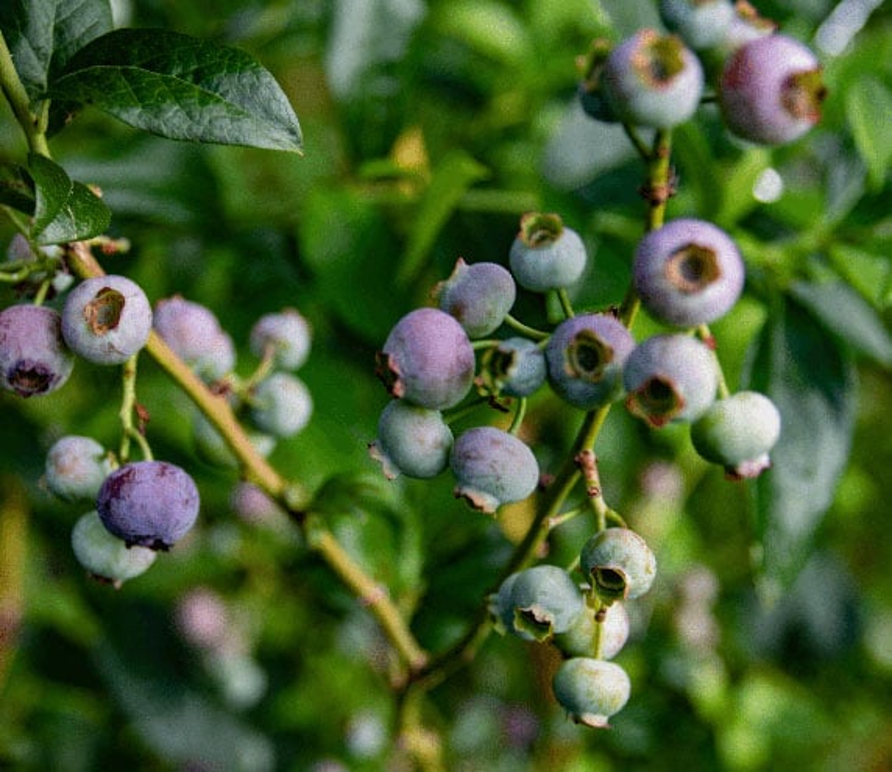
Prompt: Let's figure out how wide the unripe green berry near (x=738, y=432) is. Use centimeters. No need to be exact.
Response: 1 cm

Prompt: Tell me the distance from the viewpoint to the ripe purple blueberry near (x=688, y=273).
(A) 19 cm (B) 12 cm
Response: A

